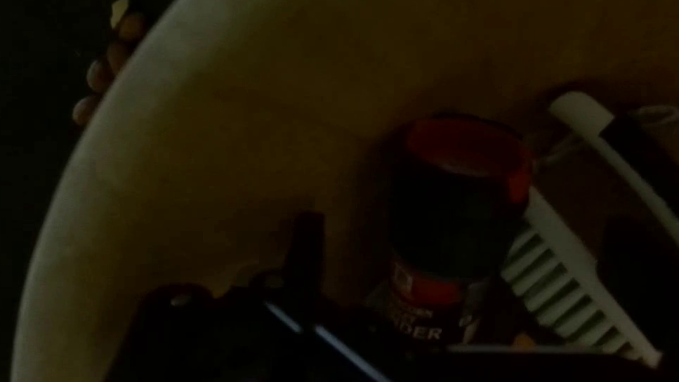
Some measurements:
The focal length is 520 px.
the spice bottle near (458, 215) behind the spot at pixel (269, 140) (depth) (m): 0.026
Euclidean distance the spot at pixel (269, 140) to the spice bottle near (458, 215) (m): 0.059
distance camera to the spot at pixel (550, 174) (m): 0.196
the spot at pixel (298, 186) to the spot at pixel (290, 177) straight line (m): 0.007
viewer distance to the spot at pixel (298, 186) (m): 0.142
